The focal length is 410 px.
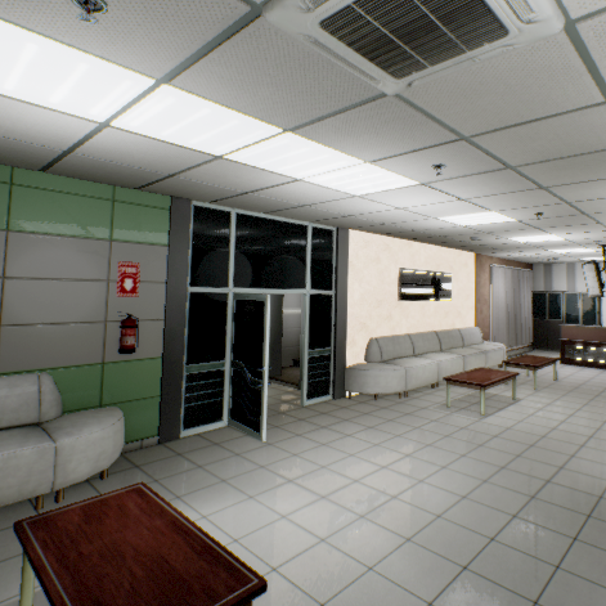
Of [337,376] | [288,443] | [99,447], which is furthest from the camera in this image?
[337,376]

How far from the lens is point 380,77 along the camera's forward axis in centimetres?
215

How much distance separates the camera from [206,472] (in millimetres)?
4926

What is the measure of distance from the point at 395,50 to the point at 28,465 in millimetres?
4492

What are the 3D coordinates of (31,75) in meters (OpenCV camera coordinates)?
(-1.61, -1.38, 2.52)

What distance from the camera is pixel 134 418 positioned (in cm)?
563

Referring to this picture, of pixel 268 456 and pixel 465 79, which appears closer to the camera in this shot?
pixel 465 79

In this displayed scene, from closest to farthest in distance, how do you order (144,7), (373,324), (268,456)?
(144,7), (268,456), (373,324)

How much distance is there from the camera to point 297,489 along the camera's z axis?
448 cm

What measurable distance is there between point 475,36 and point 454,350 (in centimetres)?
921

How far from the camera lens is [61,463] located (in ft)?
14.1

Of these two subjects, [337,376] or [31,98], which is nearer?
[31,98]

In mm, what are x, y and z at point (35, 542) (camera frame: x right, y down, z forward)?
(-1542, 1377, 2755)

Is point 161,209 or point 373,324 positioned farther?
point 373,324

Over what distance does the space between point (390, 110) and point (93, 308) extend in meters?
4.22

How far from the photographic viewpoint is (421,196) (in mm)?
5076

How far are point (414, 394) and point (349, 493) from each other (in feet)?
14.4

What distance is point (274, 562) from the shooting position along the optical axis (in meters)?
3.34

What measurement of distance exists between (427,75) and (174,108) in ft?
5.79

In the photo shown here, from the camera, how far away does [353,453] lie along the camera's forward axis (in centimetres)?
539

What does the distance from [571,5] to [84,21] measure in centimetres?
223

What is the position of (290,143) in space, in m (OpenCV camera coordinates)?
(-0.10, -1.38, 3.42)

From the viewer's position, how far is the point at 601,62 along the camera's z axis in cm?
193
